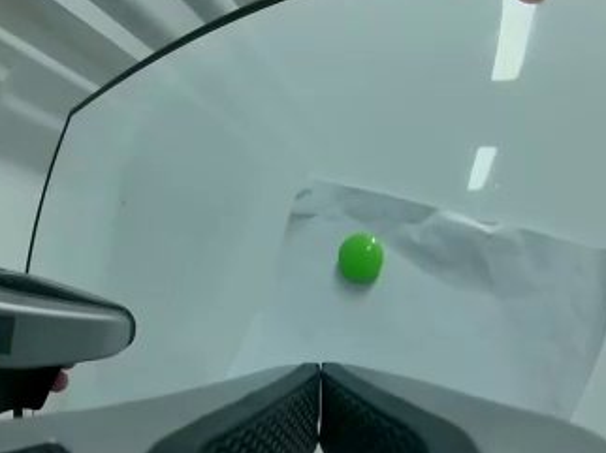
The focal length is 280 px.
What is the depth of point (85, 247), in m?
0.335
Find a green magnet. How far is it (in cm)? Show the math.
Pixel: (360, 258)
Endpoints: (360, 234), (360, 284)
Size in the image = 284 - 234 = 50 px
Real size ≈ 3.2 cm
Distance = focal length · real size / size in the image = 280 · 3.2 / 50 = 17.9 cm
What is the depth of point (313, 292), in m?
0.191
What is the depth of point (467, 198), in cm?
16.7
